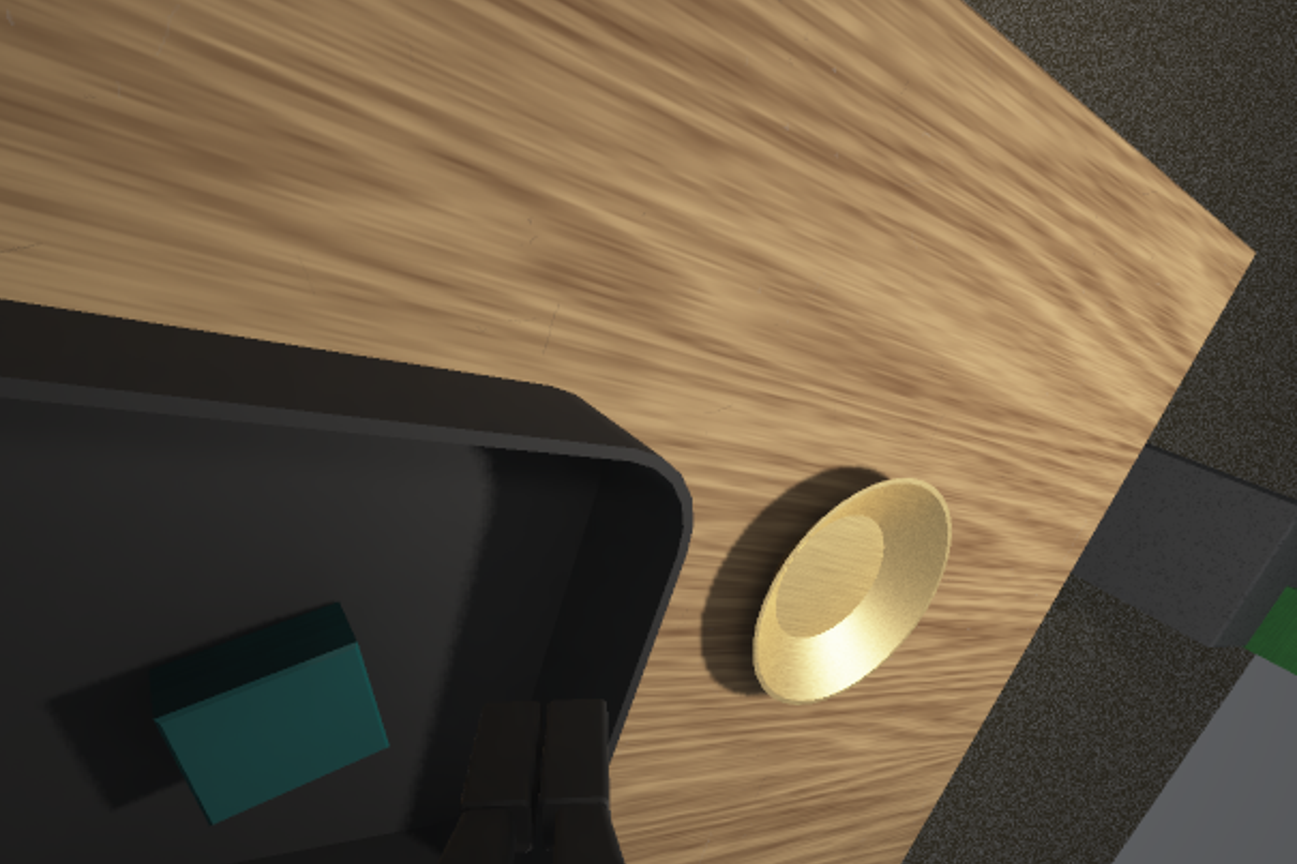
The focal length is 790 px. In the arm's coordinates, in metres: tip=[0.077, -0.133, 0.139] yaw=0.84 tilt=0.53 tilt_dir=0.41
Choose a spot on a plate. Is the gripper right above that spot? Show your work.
Plate: at (852, 590)
Where the gripper would land: (314, 378)
Error right in the image ≈ 0.275 m
Error up in the image ≈ -0.194 m
Image right, in the arm's axes = (cos(yaw), sin(yaw)) = (cos(0.84), sin(0.84)) = (0.667, 0.745)
Image up, in the arm's axes = (-sin(yaw), cos(yaw)) = (-0.745, 0.667)
Move = error right × image right + error up × image up = 0.275 × (0.667, 0.745) + (-0.194) × (-0.745, 0.667) = (0.328, 0.075) m
New position = tip + move = (0.077, -0.133) + (0.328, 0.075) = (0.405, -0.058) m
Distance to move = √(0.328² + 0.075²) = 0.336 m
Lined up (within 0.02 m)? 0.336 ≥ 0.02, so no
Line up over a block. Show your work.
Block: at (266, 710)
Where the gripper would land: (314, 378)
Error right in the image ≈ -0.042 m
Error up in the image ≈ -0.102 m
Image right, in the arm's axes = (cos(yaw), sin(yaw)) = (cos(0.84), sin(0.84)) = (0.667, 0.745)
Image up, in the arm's axes = (-sin(yaw), cos(yaw)) = (-0.745, 0.667)
Move = error right × image right + error up × image up = -0.042 × (0.667, 0.745) + (-0.102) × (-0.745, 0.667) = (0.048, -0.099) m
New position = tip + move = (0.077, -0.133) + (0.048, -0.099) = (0.125, -0.232) m
Distance to move = √(0.048² + (-0.099)²) = 0.110 m
Lined up to begin with (within 0.02 m)? 0.110 ≥ 0.02, so no
